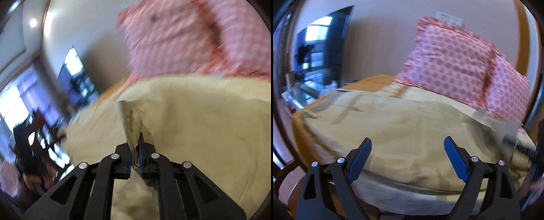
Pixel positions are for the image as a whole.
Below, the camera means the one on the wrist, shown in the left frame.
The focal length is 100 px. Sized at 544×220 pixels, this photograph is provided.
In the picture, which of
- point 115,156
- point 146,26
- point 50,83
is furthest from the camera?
point 50,83

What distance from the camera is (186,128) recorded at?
15.2cm

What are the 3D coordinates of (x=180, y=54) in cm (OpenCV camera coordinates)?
(16.8, -21.0, 31.9)

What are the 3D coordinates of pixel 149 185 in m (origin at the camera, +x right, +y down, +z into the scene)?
(0.017, 0.093, 0.104)

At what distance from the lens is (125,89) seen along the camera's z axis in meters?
0.471

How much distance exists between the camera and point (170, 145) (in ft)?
0.466

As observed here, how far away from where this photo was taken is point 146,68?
18.01 inches

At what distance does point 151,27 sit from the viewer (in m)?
0.342

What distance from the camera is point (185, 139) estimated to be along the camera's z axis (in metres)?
0.139

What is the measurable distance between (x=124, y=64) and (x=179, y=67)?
473 mm

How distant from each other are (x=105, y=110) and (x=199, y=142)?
28.9 cm

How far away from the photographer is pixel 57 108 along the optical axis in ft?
8.316

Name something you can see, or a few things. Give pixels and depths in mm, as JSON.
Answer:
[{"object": "pants", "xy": [203, 127], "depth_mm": 138}]

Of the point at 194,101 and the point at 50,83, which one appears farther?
the point at 50,83

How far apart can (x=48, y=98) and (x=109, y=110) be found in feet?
10.417

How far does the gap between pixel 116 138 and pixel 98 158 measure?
2.30 inches

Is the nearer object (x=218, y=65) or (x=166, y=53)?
(x=218, y=65)

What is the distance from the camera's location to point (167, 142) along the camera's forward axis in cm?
14.8
